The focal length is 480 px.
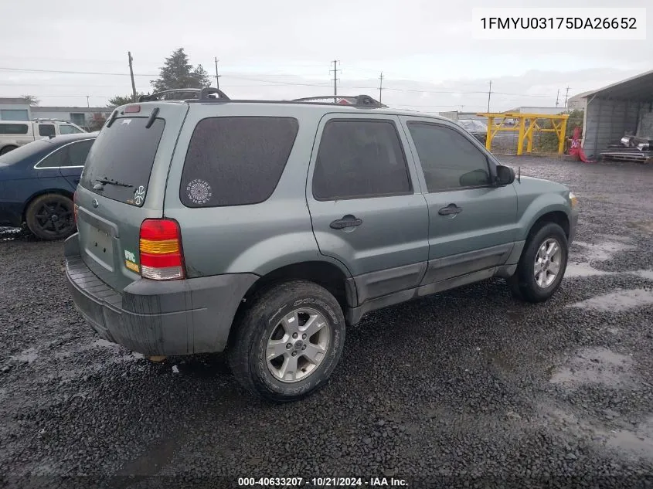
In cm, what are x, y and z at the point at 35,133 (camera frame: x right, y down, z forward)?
(-1117, -427, 1856)

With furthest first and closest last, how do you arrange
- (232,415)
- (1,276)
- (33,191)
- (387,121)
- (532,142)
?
1. (532,142)
2. (33,191)
3. (1,276)
4. (387,121)
5. (232,415)

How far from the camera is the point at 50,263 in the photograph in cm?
614

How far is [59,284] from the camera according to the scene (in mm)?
5332

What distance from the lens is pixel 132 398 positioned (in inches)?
125

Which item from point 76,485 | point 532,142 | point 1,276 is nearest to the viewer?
point 76,485

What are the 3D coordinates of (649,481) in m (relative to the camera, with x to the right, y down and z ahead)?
(1.62, 1.19, 2.42)

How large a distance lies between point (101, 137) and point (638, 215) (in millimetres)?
9728

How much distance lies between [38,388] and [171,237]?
1.69 m

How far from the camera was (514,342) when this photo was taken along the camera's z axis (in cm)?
396

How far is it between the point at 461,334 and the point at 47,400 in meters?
3.13

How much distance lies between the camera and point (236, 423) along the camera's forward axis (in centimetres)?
290

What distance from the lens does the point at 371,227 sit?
10.8ft

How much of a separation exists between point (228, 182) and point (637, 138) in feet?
75.7

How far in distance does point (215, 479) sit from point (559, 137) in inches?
995

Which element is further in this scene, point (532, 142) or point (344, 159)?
point (532, 142)

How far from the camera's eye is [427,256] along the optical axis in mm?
3674

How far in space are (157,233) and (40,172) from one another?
5636 mm

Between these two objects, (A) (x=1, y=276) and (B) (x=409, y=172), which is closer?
(B) (x=409, y=172)

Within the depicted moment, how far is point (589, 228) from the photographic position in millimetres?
8250

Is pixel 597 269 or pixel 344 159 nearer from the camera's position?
pixel 344 159

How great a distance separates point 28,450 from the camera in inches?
105

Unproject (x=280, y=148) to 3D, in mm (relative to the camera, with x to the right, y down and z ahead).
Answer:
(-287, -593, 2998)
